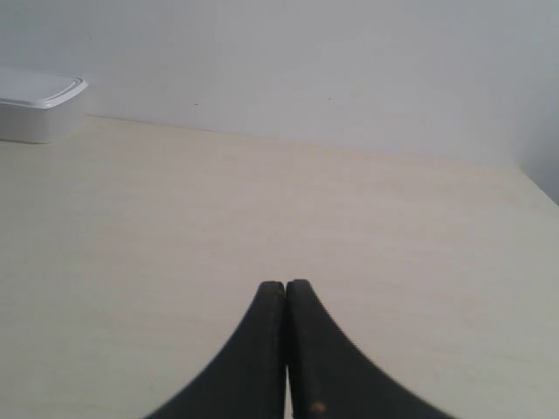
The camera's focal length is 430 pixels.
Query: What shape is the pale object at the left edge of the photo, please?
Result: The part in view is box-like, with a flat top and a rounded corner.
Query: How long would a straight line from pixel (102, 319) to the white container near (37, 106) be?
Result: 0.338 m.
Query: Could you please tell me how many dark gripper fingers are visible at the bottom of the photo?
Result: Two fingers
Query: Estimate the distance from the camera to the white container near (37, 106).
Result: 0.548 m.
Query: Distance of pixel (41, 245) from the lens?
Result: 0.405 m.
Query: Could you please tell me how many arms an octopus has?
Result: Eight arms
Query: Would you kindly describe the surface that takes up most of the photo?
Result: It is a flat, pale, light-wood-coloured tabletop that is mostly empty.
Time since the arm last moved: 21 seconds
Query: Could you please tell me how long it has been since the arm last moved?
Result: 21 seconds
